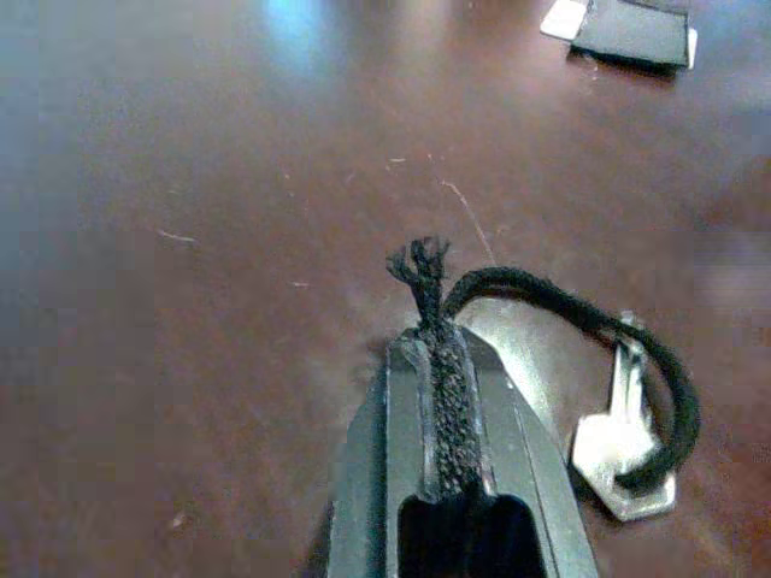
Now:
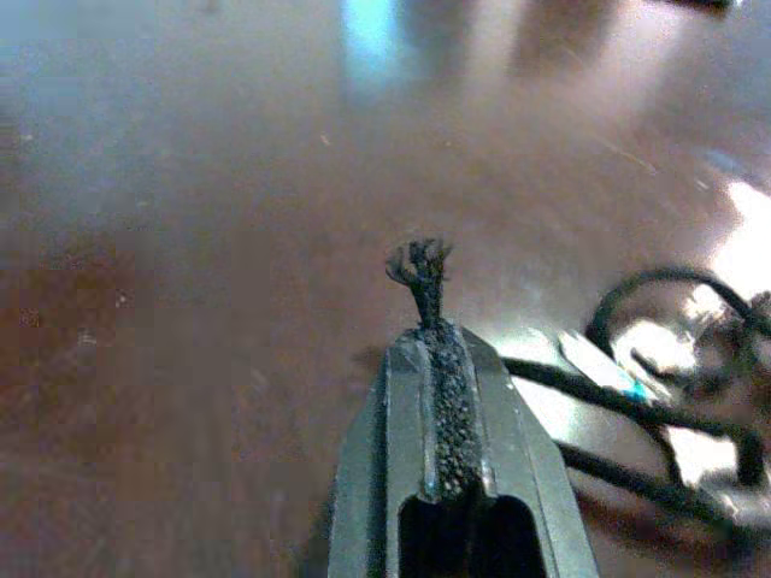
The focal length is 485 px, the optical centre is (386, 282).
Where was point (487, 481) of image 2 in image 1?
on the gripper
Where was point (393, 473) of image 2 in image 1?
on the gripper
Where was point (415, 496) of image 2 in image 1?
on the gripper
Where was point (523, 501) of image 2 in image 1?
on the gripper
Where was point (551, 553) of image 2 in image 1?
on the gripper
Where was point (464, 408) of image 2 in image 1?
on the gripper
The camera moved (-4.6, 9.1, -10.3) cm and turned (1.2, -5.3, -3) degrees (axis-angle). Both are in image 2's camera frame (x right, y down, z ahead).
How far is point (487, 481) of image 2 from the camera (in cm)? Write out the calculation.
In image 1: it moves with the camera, so can't triangulate
Depth ≈ 6.8 cm
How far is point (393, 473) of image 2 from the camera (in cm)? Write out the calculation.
In image 1: it moves with the camera, so can't triangulate
Depth ≈ 6.7 cm
